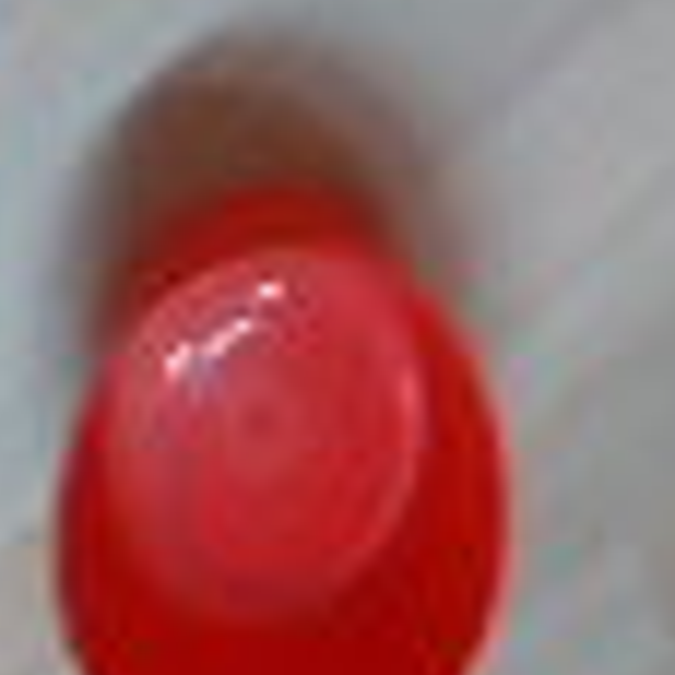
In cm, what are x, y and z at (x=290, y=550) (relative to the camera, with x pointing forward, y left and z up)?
(39.7, 1.3, -4.3)

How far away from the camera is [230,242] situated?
33.5 cm

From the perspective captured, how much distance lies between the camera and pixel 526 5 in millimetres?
362

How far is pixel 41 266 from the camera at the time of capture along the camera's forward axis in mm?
365

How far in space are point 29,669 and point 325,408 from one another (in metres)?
0.101

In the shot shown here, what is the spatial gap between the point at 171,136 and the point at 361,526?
98 mm

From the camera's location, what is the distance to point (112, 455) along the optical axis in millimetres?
374

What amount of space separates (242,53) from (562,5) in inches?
3.09

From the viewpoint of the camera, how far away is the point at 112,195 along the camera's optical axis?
36.1cm

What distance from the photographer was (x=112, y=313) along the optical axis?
36.1 centimetres

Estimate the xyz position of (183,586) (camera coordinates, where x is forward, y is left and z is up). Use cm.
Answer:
(38.9, 4.1, -5.0)

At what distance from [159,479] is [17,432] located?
3.9 centimetres

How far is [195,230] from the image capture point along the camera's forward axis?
34.9 cm

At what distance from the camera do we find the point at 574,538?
41.9 centimetres

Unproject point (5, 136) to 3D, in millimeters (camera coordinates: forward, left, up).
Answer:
(352, 81, 37)

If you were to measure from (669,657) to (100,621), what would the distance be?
175 mm

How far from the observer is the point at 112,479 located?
1.228 feet

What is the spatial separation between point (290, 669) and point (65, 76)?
132 millimetres
